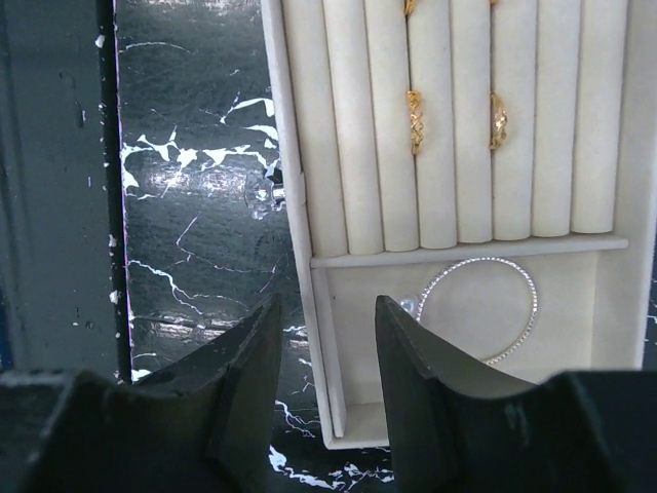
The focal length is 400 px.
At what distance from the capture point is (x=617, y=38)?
0.149 meters

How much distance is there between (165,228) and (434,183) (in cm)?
12.2

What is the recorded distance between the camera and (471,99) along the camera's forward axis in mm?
153

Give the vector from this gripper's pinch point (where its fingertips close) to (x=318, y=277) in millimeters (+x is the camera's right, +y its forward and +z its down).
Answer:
(-4, 22, -8)

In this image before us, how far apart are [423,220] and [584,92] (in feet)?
0.264

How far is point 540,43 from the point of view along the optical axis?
153mm

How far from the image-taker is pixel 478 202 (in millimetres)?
165

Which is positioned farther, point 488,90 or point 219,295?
point 219,295

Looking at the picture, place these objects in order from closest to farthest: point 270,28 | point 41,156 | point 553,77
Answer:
point 270,28 < point 553,77 < point 41,156

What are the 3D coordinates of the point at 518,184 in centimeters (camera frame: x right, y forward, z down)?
(7.7, 16.4, -2.7)

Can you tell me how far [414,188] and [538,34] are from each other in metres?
0.074

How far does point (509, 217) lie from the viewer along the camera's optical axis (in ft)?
0.543

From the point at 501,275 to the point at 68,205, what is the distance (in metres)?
0.202

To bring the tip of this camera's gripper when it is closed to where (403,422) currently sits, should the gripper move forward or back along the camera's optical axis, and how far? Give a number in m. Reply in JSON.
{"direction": "back", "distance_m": 0.058}

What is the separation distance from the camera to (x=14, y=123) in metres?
0.174

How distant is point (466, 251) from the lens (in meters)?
0.165

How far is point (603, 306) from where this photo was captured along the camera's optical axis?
0.179m

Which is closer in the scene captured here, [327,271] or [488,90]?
[488,90]

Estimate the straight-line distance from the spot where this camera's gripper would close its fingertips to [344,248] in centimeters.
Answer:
2.9

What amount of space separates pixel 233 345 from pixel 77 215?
5.36 inches

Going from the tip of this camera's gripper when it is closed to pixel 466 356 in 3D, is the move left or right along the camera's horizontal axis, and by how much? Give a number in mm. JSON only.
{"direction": "right", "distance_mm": 31}

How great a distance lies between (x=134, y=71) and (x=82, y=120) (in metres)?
0.032

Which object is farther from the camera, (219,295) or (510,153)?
(219,295)

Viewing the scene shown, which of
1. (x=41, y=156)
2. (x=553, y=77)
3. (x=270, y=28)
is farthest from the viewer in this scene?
(x=41, y=156)

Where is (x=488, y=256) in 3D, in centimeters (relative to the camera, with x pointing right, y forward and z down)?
(6.4, 16.6, 0.2)

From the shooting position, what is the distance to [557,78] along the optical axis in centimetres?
15.5

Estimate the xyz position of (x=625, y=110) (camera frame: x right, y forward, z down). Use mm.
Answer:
(115, 156, -55)
